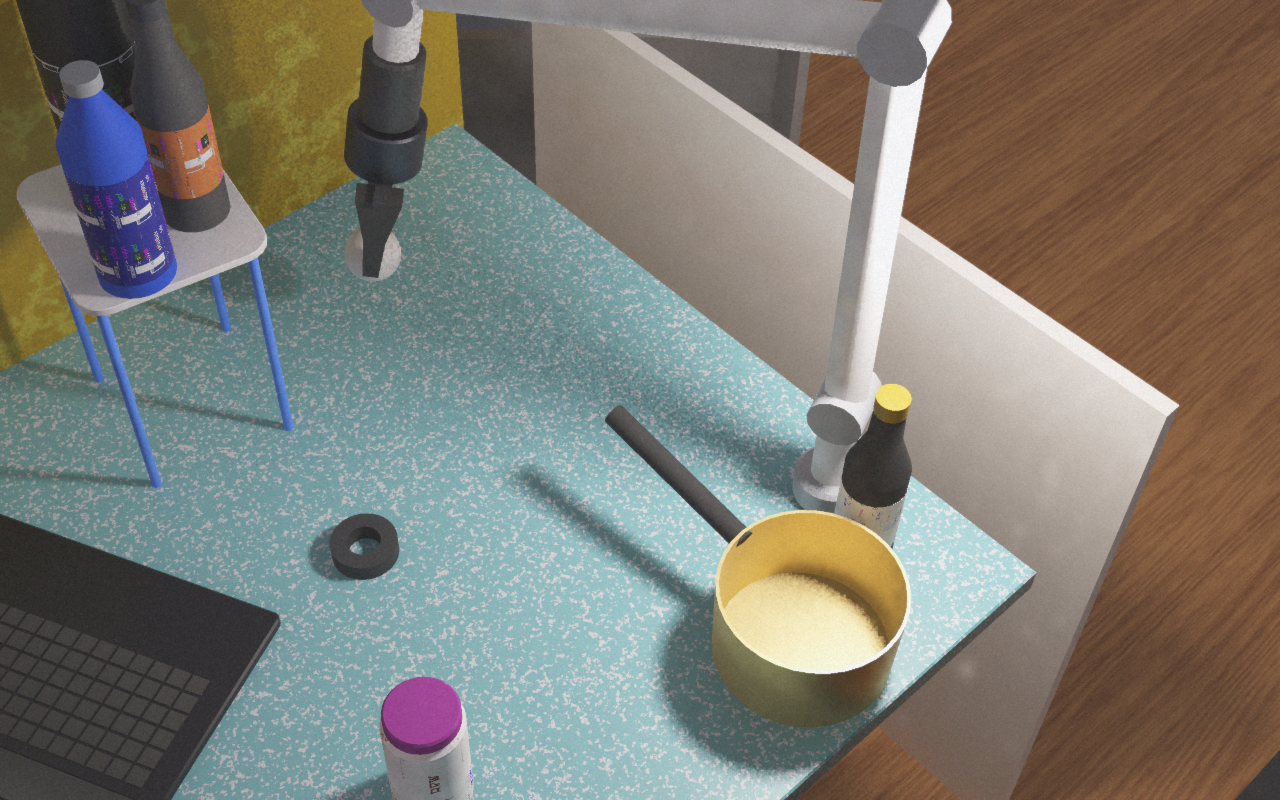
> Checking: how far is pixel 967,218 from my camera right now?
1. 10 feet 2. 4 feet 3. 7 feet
1
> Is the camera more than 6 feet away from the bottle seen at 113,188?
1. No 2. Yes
1
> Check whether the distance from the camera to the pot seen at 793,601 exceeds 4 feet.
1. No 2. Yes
2
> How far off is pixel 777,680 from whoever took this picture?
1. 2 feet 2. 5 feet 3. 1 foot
2
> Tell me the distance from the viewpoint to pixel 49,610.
5 feet.
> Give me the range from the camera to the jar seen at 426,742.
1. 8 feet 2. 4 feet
2
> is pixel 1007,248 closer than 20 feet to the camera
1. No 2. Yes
2
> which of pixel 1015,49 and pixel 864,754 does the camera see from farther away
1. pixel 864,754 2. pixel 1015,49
2
